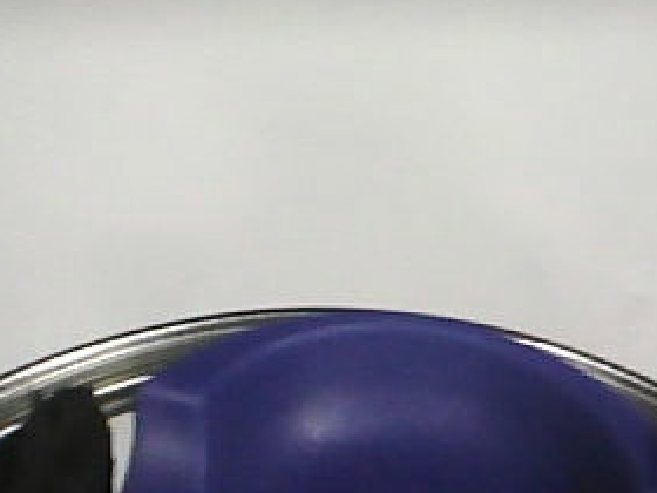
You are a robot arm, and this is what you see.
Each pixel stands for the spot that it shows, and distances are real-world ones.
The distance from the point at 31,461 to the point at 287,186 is 0.328 metres.
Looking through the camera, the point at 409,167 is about 0.430 metres away.
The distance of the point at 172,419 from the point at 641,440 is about 0.044 metres.
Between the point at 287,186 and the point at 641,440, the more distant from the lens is the point at 287,186.
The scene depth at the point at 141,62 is 0.384 metres.
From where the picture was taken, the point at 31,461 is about 0.096 metres away.
